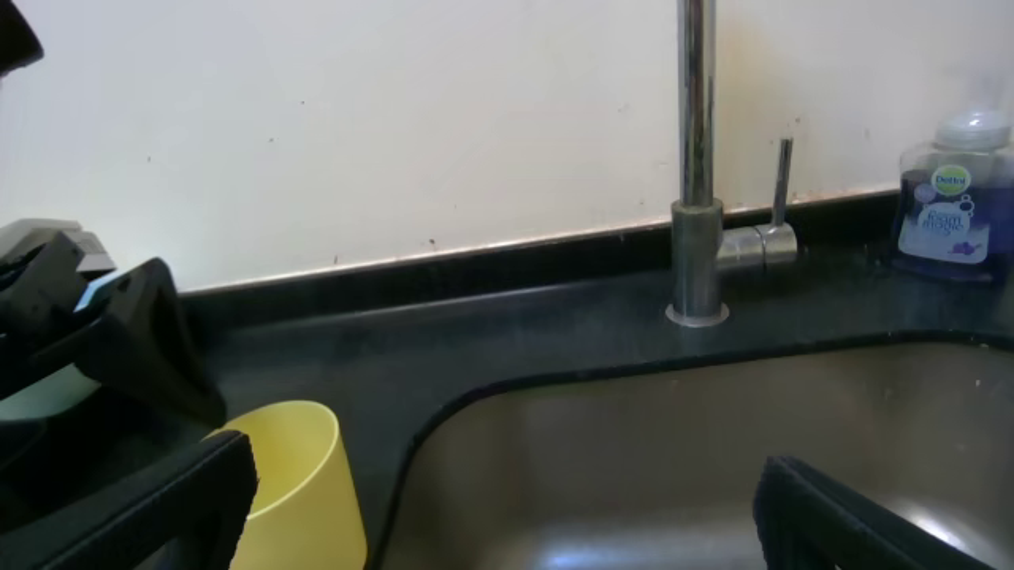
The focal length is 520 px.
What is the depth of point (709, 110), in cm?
35.2
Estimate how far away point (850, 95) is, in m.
0.453
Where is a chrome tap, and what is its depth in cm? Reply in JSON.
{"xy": [693, 159], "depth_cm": 36.4}
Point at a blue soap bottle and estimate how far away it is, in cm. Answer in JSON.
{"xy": [951, 190], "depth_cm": 39.8}
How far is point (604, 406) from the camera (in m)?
0.378
